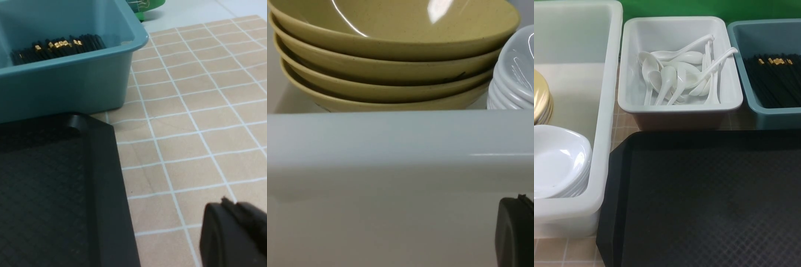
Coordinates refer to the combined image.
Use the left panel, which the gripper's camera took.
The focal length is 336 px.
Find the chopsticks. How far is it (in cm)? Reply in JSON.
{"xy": [57, 48], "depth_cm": 58.0}
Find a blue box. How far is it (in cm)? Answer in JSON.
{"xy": [45, 85], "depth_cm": 38.3}
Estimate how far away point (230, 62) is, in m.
0.503
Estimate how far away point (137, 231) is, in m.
0.287
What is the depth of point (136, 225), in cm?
29.2
